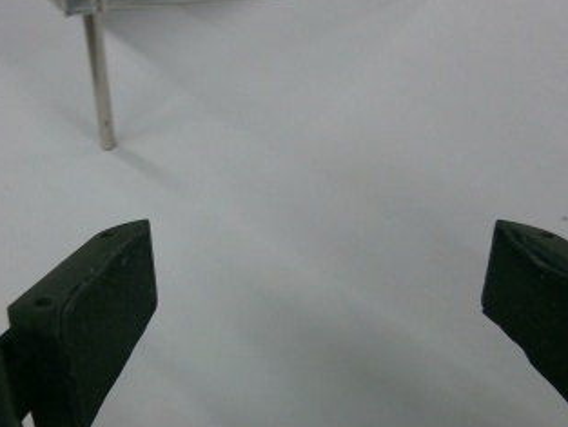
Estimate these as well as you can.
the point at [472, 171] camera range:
6.8 inches.
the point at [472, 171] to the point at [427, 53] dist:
3.4 inches.
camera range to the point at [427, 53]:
8.6 inches.
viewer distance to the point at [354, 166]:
6.8 inches.
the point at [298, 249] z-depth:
5.8 inches.
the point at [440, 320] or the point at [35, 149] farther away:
The point at [35, 149].
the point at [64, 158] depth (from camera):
6.6 inches.
